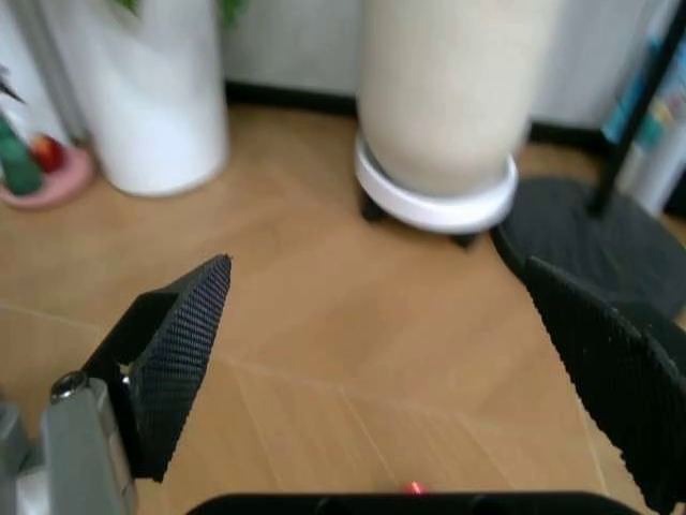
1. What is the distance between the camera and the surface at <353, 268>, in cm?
Approx. 74.6 cm
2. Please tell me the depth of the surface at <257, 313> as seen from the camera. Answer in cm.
Approx. 66.3 cm
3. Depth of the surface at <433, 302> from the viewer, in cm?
Approx. 69.3 cm
